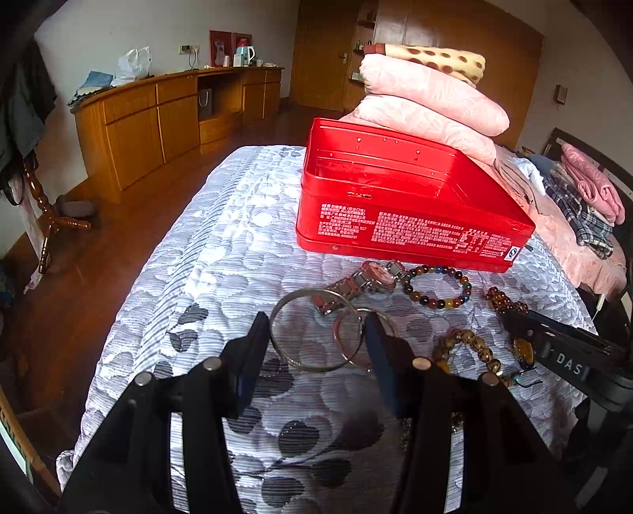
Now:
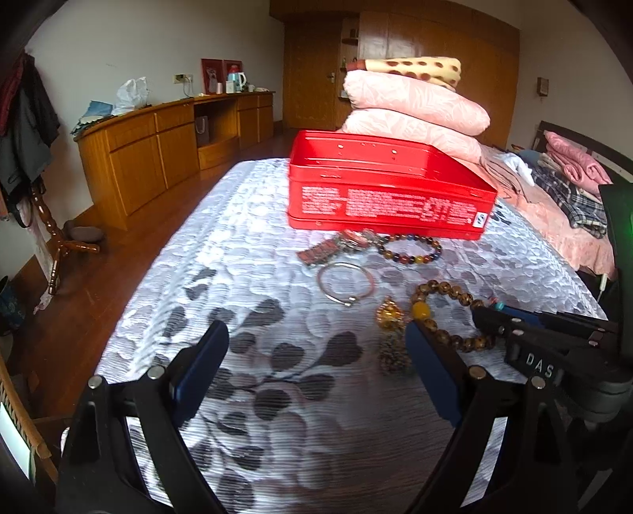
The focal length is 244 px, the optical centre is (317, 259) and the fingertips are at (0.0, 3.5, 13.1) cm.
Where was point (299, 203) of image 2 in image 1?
[315, 222]
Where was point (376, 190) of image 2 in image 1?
[410, 216]
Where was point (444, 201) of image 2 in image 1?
[482, 233]
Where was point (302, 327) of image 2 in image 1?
[315, 400]
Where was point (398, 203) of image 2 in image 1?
[433, 232]
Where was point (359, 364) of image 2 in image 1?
[378, 445]
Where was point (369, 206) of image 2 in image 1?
[399, 233]
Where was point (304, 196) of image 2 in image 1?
[322, 215]
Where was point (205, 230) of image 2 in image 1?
[194, 243]
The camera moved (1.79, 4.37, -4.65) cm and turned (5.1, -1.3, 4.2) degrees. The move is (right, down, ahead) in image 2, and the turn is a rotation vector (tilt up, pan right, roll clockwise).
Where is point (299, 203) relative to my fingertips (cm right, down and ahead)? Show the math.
Match in image 1: (315, 222)
Lens distortion: small
With the camera's turn undone = (315, 222) rotated by (-5.1, 1.3, -4.2) degrees = (319, 244)
Shift in y = 244 - 203 = 41 px
Pixels from centre = 244 - 259 = -15 px
Depth = (focal length · move down - pixels from centre · move ahead) / shift = (244 · 4.37 - (-15) · (-4.65)) / 41 = (1066.28 - 69.75) / 41 = 996.53 / 41 = 24.3 cm
Right of the camera = (x - centre x) · depth / focal length = (299 - 317) · 24.3 / 244 = -1.8 cm
Down from the camera = (y - centre y) · depth / focal length = (203 - 259) · 24.3 / 244 = -5.6 cm
Offset = (right, down, depth) - fingertips = (-1.8, -5.6, 24.3) - (0.0, 3.5, 13.1) = (-1.8, -9.1, 11.2) cm
If I closed now, would that point be between the fingertips? no
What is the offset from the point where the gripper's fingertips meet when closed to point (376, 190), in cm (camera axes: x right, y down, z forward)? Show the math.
Match in image 1: (410, 216)
Lens distortion: small
With the camera's turn undone = (410, 216) rotated by (-5.1, 1.3, -4.2) degrees = (413, 231)
Shift in y = 231 - 190 = 41 px
Pixels from centre = 231 - 259 = -28 px
Depth = (focal length · move down - pixels from centre · move ahead) / shift = (244 · 4.37 - (-28) · (-4.65)) / 41 = (1066.28 - 130.2) / 41 = 936.08 / 41 = 22.8 cm
Right of the camera ≈ 5.8 cm
Down from the camera ≈ -6.8 cm
Offset = (right, down, depth) - fingertips = (5.8, -6.8, 22.8) - (0.0, 3.5, 13.1) = (5.8, -10.3, 9.7) cm
If I closed now, would that point be between the fingertips? no
